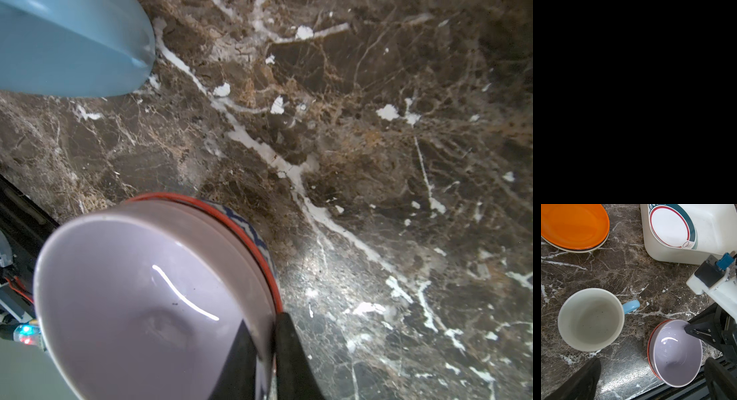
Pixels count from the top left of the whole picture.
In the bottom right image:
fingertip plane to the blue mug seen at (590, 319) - 140 mm
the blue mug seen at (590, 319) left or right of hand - Left
